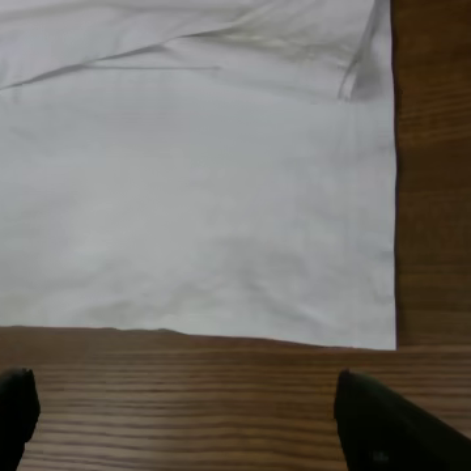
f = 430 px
### Estimate the straight-line distance from the gripper tips to the white fabric at (x=139, y=182).
21.9 cm

